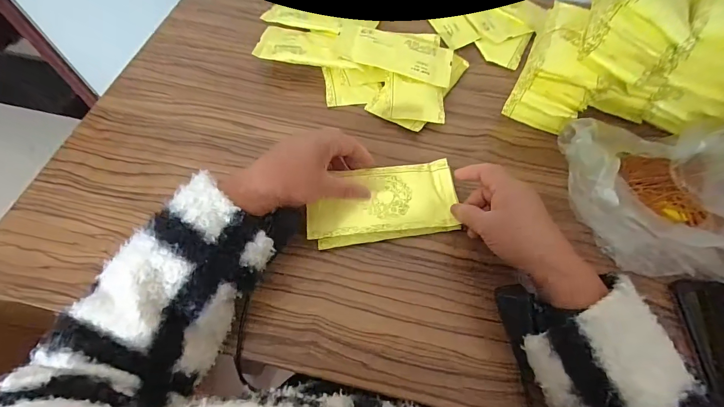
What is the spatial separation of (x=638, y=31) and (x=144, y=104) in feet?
2.030

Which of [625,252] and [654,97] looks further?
[654,97]

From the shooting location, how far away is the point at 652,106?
0.459 m

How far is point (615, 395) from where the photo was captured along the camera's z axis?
0.242 metres

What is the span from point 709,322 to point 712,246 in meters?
0.148

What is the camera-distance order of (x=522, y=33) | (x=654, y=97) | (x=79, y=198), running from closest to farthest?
(x=79, y=198)
(x=654, y=97)
(x=522, y=33)

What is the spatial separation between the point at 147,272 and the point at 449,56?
0.481m

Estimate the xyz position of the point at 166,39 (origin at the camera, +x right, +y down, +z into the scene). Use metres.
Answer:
(-0.319, -0.268, 0.546)

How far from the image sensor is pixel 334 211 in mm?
380

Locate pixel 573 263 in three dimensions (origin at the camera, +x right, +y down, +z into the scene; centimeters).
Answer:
(17.2, 4.9, 27.1)

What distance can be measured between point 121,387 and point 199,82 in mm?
416

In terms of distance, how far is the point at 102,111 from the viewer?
1.528 feet

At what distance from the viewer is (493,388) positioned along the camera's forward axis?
12.28 inches

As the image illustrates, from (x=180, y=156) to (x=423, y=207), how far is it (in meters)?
0.322

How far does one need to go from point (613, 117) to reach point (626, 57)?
0.150 meters

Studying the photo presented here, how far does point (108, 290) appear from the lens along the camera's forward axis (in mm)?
270

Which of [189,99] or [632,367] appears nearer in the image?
[632,367]

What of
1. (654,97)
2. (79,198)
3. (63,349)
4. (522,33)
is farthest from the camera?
(522,33)

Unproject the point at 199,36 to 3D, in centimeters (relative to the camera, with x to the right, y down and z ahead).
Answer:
(-26.9, -27.6, 55.4)

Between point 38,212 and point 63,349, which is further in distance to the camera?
point 38,212

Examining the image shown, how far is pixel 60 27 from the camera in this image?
3.546 feet

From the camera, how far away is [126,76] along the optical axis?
506 mm

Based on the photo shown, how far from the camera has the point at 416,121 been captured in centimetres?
45.8
